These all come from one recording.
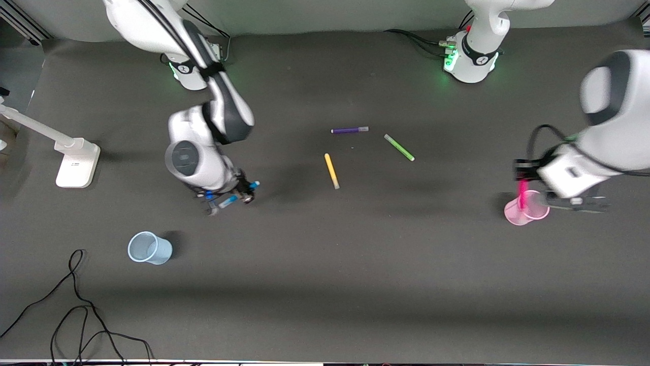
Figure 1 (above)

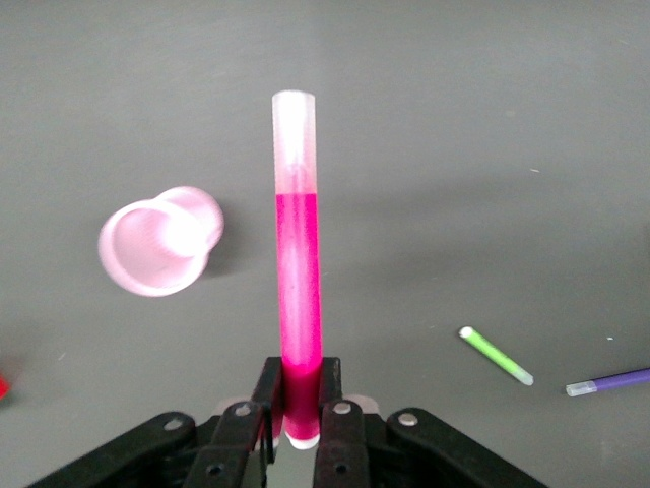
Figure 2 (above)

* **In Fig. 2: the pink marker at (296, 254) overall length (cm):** 13.1
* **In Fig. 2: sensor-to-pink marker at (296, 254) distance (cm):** 14.1
